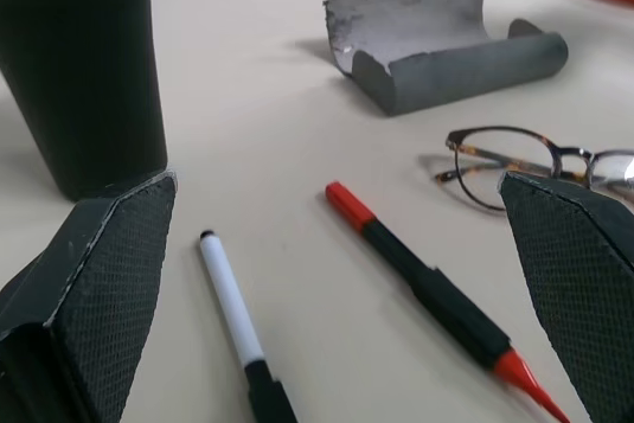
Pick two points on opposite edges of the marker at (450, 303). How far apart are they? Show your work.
Real size ≈ 1.5 cm
Opposite edges: (436, 318), (462, 293)
Apparent size = √((462 − 436)² + (318 − 293)²) = 36 px
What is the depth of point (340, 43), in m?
0.37
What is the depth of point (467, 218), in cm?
23.9
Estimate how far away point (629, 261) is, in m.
0.06
